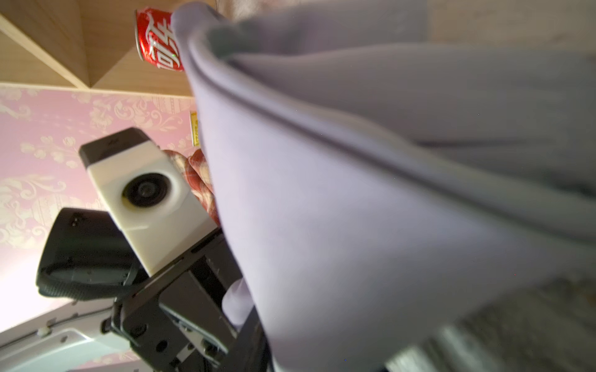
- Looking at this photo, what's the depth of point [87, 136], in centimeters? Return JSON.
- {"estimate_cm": 55.2}
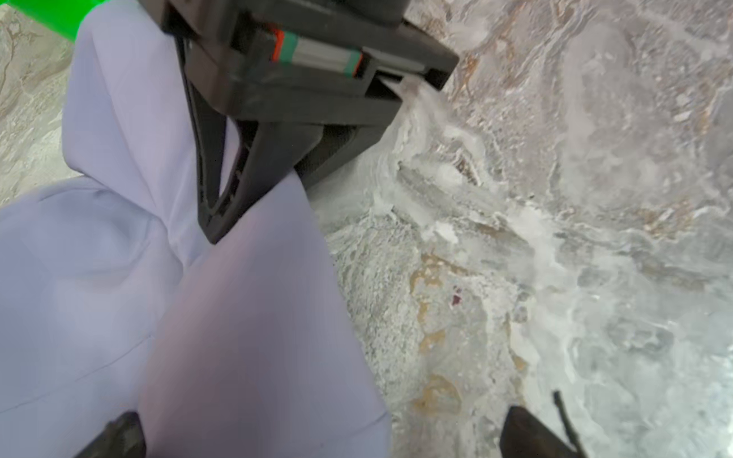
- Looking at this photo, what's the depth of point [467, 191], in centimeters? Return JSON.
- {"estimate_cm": 17.3}
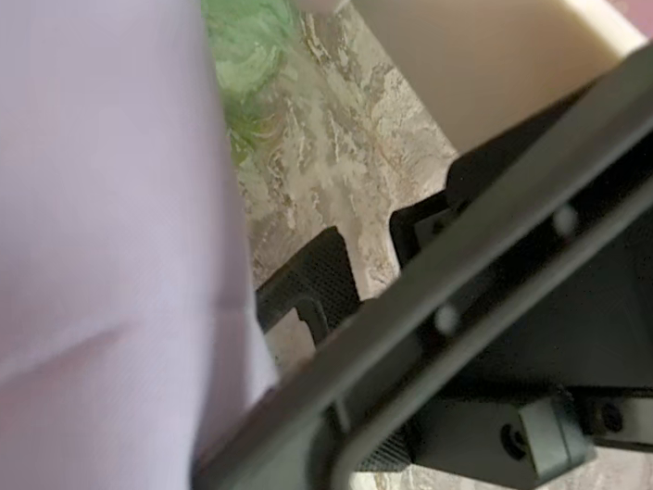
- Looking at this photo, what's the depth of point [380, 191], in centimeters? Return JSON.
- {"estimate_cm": 27.4}
